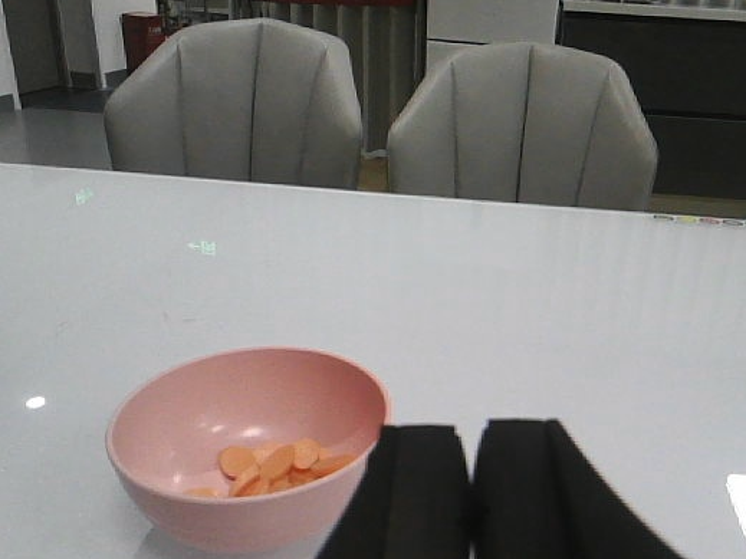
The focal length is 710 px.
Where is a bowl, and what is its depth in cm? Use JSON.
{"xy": [249, 398], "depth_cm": 41.5}
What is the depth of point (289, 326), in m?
0.565
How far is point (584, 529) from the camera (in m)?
0.086
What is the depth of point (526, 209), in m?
0.896
